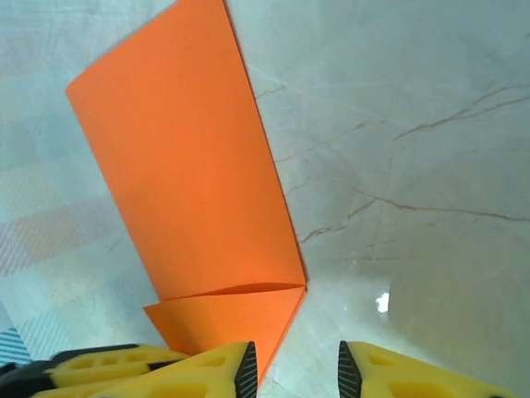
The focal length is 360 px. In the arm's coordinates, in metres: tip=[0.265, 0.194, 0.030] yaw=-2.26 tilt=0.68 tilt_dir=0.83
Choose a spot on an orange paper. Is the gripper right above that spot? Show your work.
Orange paper: pixel (164, 106)
Spot straight below the gripper: (341, 317)
Error right in the image ≈ -0.073 m
Error up in the image ≈ 0.057 m
Image right, in the arm's axes = (cos(yaw), sin(yaw)) = (cos(-2.26), sin(-2.26)) = (-0.636, -0.772)
Image up, in the arm's axes = (-sin(yaw), cos(yaw)) = (0.772, -0.636)
Move = error right × image right + error up × image up = -0.073 × (-0.636, -0.772) + 0.057 × (0.772, -0.636) = (0.090, 0.020) m
New position = tip + move = (0.265, 0.194) + (0.090, 0.020) = (0.355, 0.214) m
Length of the move = √(0.090² + 0.020²) = 0.092 m
Lined up (within 0.02 m)? 0.092 ≥ 0.02, so no
